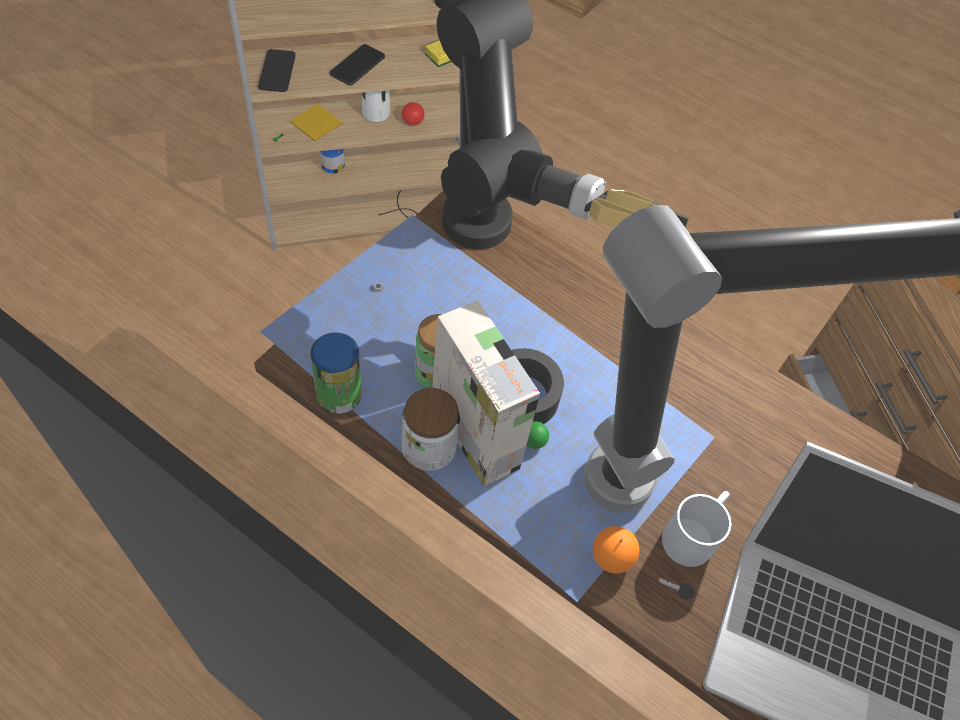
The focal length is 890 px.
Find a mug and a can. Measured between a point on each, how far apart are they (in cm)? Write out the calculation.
Mug: pixel (699, 525), depth ~ 125.3 cm
Can: pixel (336, 372), depth ~ 120.9 cm
Difference across the image ~ 54.7 cm
Depth difference = 125.3 - 120.9 = 4.4 cm
Straight-line distance = sqrt(difference across the image**2 + depth difference**2) = sqrt(54.7**2 + 4.4**2) = 54.9 cm
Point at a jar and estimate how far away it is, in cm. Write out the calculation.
Position in the image: (430, 429)
Edge pixels: (402, 429), (458, 429)
Size in pixels = 458 - 402 = 56 px
Actual size ~ 7.5 cm
Depth = focal length * actual size / size in pixels = 890 * 7.5 / 56 = 119.2 cm
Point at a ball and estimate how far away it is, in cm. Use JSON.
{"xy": [538, 436], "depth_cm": 127.2}
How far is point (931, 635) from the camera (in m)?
1.184
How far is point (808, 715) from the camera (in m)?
1.116
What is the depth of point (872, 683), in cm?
114.4
